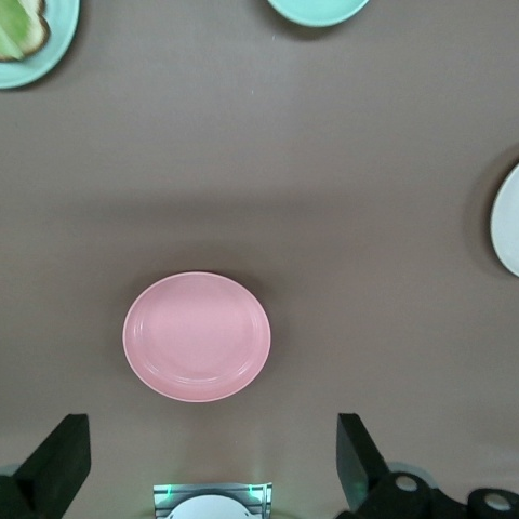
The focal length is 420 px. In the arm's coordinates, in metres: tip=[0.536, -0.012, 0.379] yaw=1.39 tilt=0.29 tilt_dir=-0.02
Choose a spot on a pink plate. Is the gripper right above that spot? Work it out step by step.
Pink plate: at (197, 336)
Where the gripper would land: (217, 199)
Gap right in the picture: about -0.035 m
Gap up in the picture: about -0.192 m
Picture right, in the arm's axes = (cos(yaw), sin(yaw)) = (cos(1.39), sin(1.39)) = (0.180, 0.984)
Picture up, in the arm's axes = (-sin(yaw), cos(yaw)) = (-0.984, 0.180)
Move = gap right * picture right + gap up * picture up = -0.035 * (0.180, 0.984) + (-0.192) * (-0.984, 0.180) = (0.183, -0.069) m
Goal = tip + move = (0.536, -0.012) + (0.183, -0.069) = (0.719, -0.081) m
Distance to move = sqrt(0.183^2 + (-0.069)^2) = 0.196 m
Lined up (within 0.02 m)? 0.196 >= 0.02, so no
